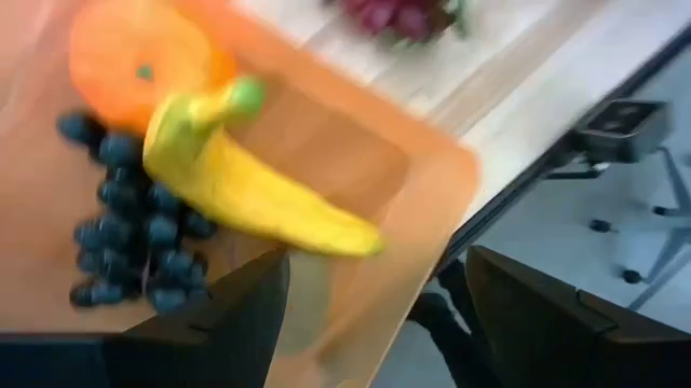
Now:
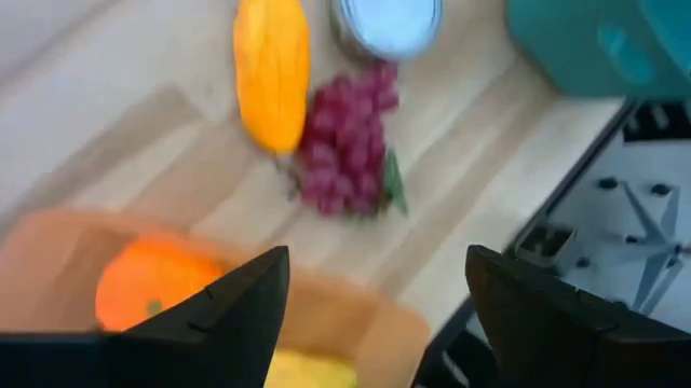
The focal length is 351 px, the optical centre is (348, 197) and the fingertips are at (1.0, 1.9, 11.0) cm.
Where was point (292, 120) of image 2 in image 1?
out of view
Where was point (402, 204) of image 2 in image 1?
[462, 28]
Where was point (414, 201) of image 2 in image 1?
[478, 33]
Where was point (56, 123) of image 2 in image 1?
out of view
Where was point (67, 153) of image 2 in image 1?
out of view
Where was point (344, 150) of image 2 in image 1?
out of view
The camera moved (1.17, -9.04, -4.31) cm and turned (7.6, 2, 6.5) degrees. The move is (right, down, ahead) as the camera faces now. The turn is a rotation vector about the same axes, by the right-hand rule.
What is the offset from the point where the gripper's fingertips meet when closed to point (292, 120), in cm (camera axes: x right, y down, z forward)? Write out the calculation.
In image 1: out of view, so can't triangulate
Depth by eye ~ 22.6 cm
Right of the camera = (x - centre x) * depth / focal length = (292 - 348) * 22.6 / 351 = -3.6 cm
Down from the camera = (y - centre y) * depth / focal length = (120 - 197) * 22.6 / 351 = -5.0 cm
Offset = (right, down, depth) - fingertips = (-3.6, -5.0, 22.6) - (1.0, 1.9, 11.0) = (-4.6, -6.9, 11.6) cm
Between the fingers? no
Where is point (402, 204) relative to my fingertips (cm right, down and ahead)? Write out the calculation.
In image 1: (462, 28)
Lens distortion: small
Without the rotation = (462, 28) rotated by (-7.6, -2, -6.5) degrees = (427, 73)
Parallax in y = 73 - 204 = -131 px
Pixels from centre = 73 - 197 = -124 px
Depth = (focal length * move down - pixels from centre * move ahead) / parallax = (351 * (-9.04) - (-124) * (-4.31)) / (-131) = (-3173.04 - 534.44) / (-131) = -3707.48 / (-131) = 28.3 cm
Right of the camera = (x - centre x) * depth / focal length = (402 - 348) * 28.3 / 351 = 4.4 cm
Down from the camera = (y - centre y) * depth / focal length = (204 - 197) * 28.3 / 351 = 0.6 cm
Offset = (right, down, depth) - fingertips = (4.4, 0.6, 28.3) - (1.0, 1.9, 11.0) = (3.4, -1.3, 17.3) cm
Between the fingers? no
